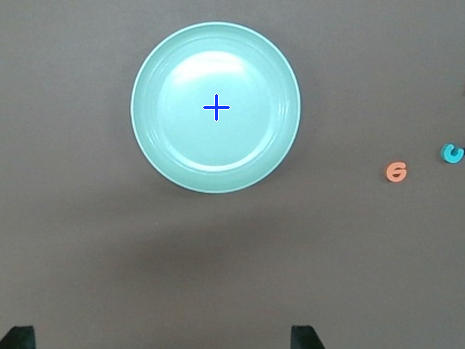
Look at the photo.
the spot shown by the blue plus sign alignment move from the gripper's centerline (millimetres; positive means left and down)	-40, -108
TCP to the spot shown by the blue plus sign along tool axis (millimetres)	366
